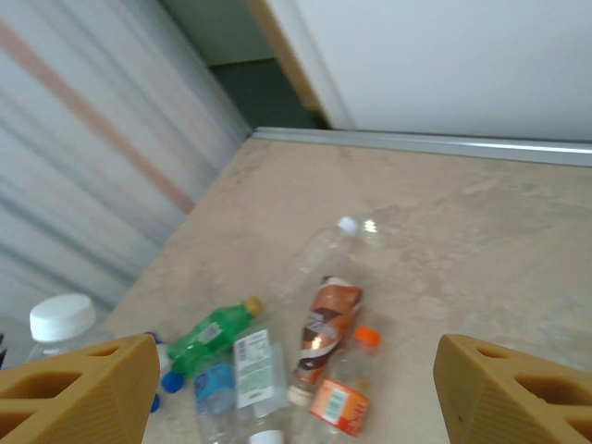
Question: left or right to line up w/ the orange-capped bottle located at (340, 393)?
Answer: right

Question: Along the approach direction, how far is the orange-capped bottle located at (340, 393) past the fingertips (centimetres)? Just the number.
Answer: 19.8

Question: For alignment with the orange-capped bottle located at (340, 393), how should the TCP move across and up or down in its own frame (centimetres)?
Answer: 4.8 to the right, then 27.2 down

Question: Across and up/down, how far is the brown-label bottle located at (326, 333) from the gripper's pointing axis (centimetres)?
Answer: 3.6 to the right, then 25.8 down

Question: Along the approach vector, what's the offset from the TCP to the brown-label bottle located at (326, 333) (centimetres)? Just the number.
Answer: 27.3

